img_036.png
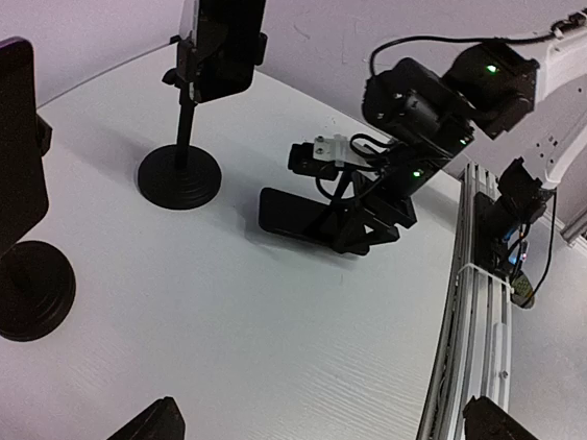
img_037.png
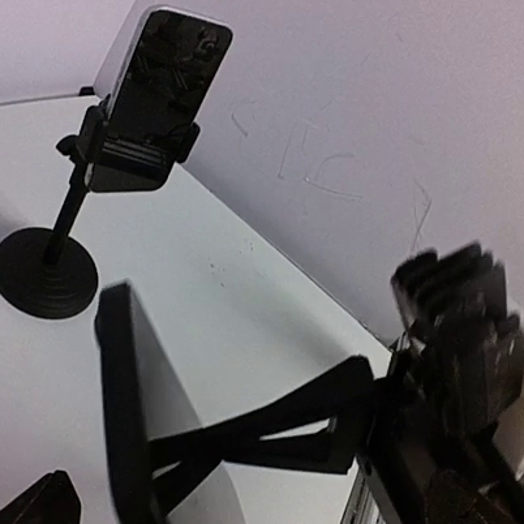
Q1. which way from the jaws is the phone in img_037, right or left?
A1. left

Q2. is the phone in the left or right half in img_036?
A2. left

